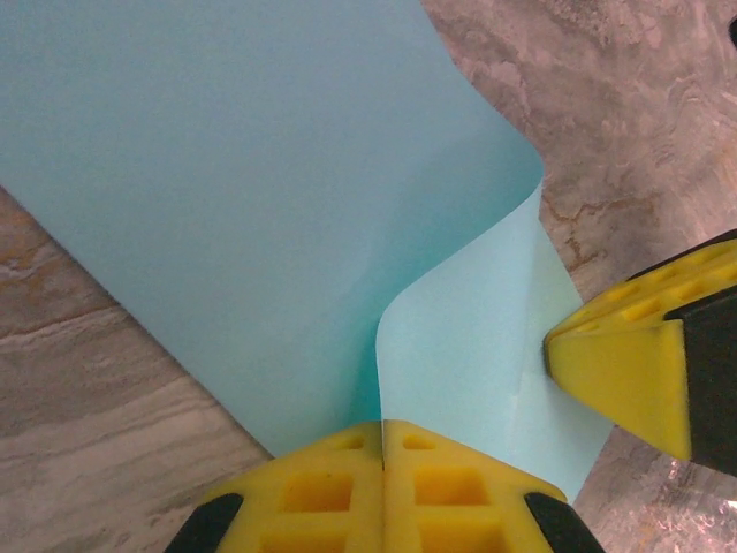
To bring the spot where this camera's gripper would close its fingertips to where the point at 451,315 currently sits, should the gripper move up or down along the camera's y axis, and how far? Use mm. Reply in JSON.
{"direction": "up", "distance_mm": 26}

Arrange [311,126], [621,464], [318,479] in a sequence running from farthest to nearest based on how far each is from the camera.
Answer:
[621,464] > [311,126] > [318,479]

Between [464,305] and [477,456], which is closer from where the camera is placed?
[477,456]

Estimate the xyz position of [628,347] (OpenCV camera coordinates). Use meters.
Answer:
(0.063, 0.017, 0.110)

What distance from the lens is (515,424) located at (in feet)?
0.41

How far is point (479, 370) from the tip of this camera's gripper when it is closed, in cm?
3.6

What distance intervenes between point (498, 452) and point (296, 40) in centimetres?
11.2

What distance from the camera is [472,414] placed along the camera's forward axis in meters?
0.11

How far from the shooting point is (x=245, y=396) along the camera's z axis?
0.287 feet

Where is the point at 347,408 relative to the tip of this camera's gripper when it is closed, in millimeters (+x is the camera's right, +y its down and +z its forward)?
(-7, -7, 3)

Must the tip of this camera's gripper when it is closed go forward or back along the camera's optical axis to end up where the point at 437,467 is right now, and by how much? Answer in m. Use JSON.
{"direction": "back", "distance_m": 0.022}

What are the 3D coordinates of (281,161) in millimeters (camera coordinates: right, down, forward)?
(-19, -24, 92)

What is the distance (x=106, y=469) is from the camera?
0.248 feet

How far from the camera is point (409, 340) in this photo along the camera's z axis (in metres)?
0.10

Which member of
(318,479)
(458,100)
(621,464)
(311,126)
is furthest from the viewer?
(621,464)

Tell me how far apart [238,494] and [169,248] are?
44mm

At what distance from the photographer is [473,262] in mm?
114

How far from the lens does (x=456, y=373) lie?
0.367ft

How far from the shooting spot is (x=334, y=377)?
0.10 metres

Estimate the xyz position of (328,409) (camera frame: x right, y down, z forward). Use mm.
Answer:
(-9, 28, 95)

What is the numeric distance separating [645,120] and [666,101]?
0.77 inches

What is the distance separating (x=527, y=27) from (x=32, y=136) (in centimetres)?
13.2

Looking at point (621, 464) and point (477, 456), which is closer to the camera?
point (477, 456)

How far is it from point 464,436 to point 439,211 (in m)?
0.06

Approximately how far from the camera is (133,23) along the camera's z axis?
79 millimetres

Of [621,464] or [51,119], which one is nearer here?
[51,119]
